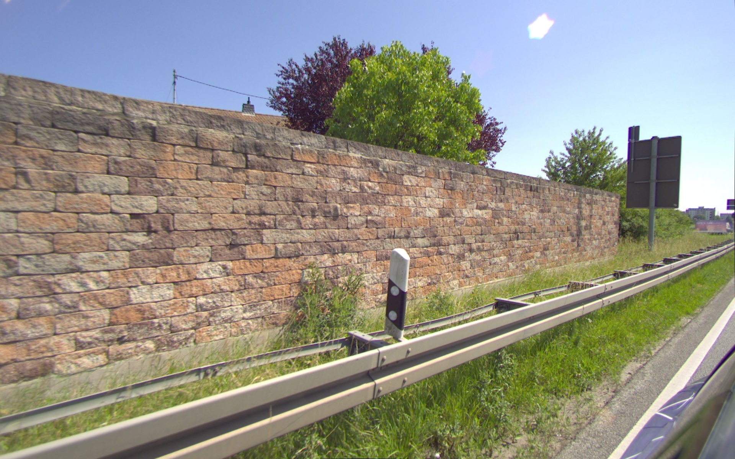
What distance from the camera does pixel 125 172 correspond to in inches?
125

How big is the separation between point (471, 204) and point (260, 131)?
4238mm

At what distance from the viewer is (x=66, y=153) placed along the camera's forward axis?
290cm

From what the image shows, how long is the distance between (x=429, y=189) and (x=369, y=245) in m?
1.54

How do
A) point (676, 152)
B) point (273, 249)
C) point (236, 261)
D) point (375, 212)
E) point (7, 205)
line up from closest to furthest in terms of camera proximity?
point (7, 205) → point (236, 261) → point (273, 249) → point (375, 212) → point (676, 152)

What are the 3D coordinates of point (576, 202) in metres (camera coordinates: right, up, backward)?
(5.95, 0.61, -10.56)

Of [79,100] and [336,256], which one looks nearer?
[79,100]

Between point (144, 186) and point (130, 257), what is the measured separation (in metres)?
0.60

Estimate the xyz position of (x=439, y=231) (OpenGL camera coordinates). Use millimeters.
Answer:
(1267, -103, -6237)

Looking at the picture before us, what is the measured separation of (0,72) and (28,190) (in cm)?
79

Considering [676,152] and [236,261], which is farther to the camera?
[676,152]

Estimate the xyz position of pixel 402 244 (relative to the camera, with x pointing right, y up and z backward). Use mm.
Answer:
(590, -273, -5640)

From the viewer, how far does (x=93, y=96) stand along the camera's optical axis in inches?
119

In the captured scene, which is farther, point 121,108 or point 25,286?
point 121,108

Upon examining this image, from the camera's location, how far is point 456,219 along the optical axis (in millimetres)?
6566

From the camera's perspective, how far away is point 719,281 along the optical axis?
9.45 m

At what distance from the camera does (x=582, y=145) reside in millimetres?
24707

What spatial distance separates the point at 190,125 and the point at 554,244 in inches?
352

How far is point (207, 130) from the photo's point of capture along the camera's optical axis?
142 inches

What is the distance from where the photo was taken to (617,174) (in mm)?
22582

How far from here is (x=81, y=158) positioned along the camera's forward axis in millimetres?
2977

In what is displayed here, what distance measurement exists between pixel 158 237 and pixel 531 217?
7.73m

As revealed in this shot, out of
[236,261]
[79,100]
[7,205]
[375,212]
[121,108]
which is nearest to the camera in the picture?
[7,205]
